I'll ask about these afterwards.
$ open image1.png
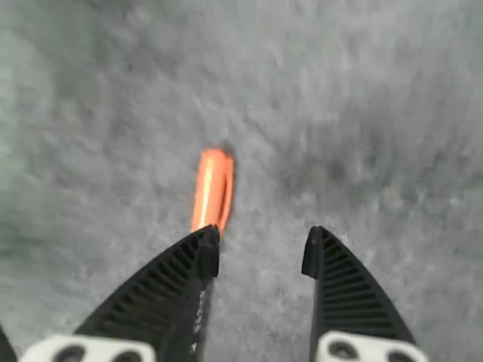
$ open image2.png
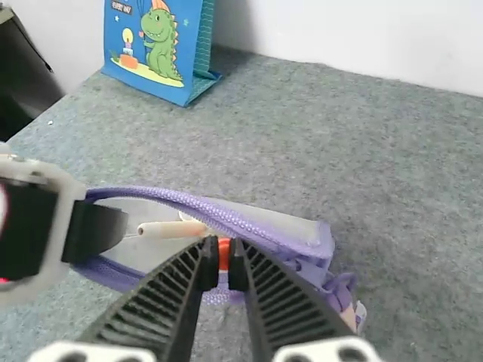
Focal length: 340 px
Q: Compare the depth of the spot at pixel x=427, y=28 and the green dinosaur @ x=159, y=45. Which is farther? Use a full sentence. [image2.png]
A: Given the spot at pixel x=427, y=28 and the green dinosaur @ x=159, y=45, the farther one from the lens is the green dinosaur @ x=159, y=45.
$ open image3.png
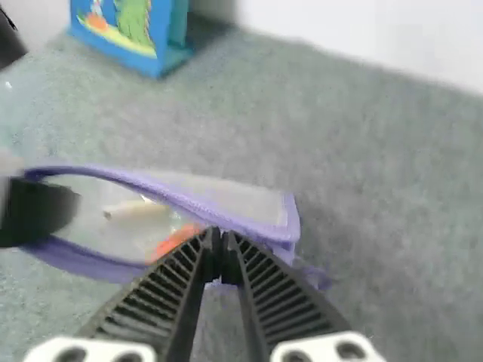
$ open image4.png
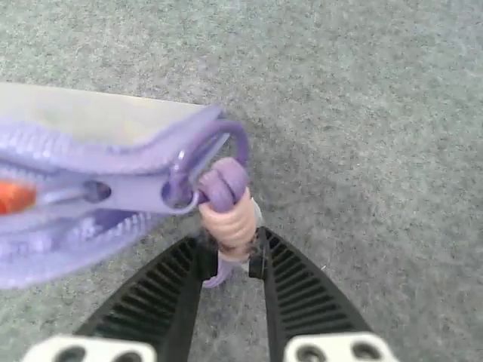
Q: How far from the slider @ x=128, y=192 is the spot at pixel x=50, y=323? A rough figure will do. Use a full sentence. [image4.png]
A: The real-world distance between the spot at pixel x=50, y=323 and the slider @ x=128, y=192 is approximately 18cm.
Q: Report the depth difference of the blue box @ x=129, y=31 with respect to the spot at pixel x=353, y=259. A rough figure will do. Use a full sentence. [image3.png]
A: Depth-wise, the blue box @ x=129, y=31 exceeds the spot at pixel x=353, y=259 by 16cm.
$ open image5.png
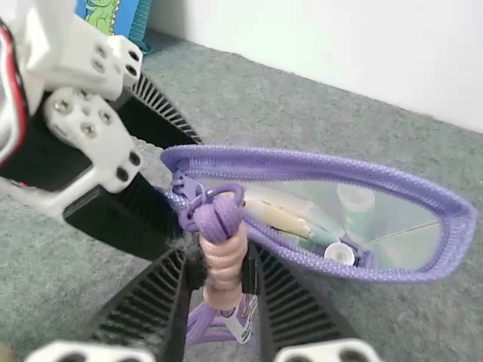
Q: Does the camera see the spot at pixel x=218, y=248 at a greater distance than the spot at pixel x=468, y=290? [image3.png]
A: no
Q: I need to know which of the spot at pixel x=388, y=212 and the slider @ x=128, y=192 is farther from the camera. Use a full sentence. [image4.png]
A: Seen from the camera, of the spot at pixel x=388, y=212 and the slider @ x=128, y=192 the further one is the spot at pixel x=388, y=212.
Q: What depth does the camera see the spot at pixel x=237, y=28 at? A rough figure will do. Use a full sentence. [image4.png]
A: The range from the camera to the spot at pixel x=237, y=28 is 30cm.
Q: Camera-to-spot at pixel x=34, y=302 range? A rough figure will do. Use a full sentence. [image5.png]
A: From the look of it, the spot at pixel x=34, y=302 is 28cm from the camera.
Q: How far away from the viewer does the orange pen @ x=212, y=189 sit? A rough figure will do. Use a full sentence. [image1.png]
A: The camera's distance to the orange pen @ x=212, y=189 comes out to 16cm.
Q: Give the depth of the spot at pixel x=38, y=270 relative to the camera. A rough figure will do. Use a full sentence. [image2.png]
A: From the lens, the spot at pixel x=38, y=270 is about 12cm away.
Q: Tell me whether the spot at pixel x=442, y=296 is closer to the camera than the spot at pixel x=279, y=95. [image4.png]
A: yes
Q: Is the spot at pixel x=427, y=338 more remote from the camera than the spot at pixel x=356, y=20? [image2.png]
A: no
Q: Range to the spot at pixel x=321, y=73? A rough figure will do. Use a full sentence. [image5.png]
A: Measured from the camera, the spot at pixel x=321, y=73 is 53cm away.
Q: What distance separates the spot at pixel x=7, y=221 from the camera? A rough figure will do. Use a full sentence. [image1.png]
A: From where the picture was taken, the spot at pixel x=7, y=221 is about 17cm away.
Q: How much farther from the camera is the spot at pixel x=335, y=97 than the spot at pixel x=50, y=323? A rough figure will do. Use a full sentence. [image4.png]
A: The depth of the spot at pixel x=335, y=97 exceeds that of the spot at pixel x=50, y=323 by 5cm.
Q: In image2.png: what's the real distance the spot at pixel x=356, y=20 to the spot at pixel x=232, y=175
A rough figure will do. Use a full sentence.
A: A string stretched from the spot at pixel x=356, y=20 to the spot at pixel x=232, y=175 would measure 24cm.
